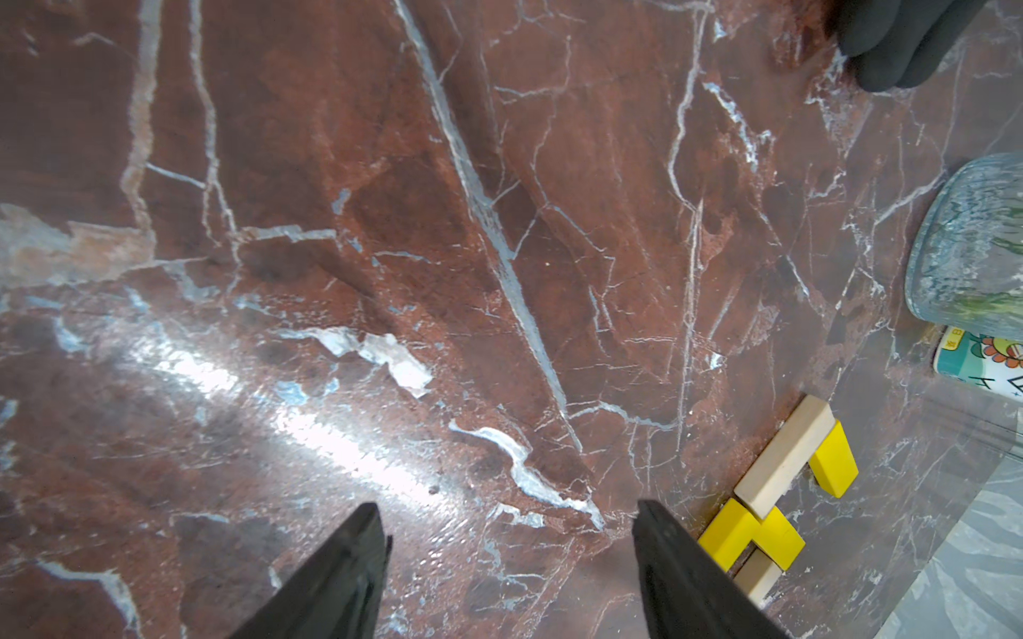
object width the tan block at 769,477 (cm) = 2.8
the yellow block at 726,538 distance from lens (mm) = 255
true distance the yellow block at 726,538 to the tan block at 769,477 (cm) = 5.0
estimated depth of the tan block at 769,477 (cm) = 25.5
